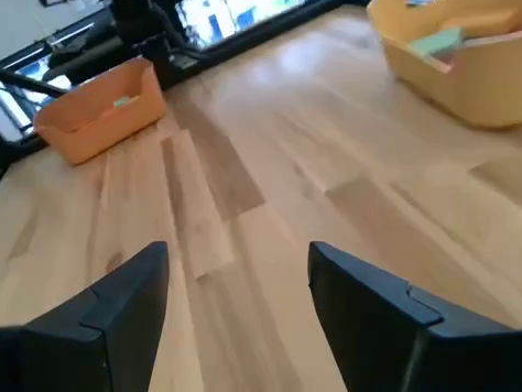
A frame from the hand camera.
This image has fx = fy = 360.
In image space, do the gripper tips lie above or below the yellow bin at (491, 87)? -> below
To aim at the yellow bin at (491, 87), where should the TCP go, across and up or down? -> 19.2 centimeters right; 3.9 centimeters up
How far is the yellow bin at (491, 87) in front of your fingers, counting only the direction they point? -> 17.0 centimeters
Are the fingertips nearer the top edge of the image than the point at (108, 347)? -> yes
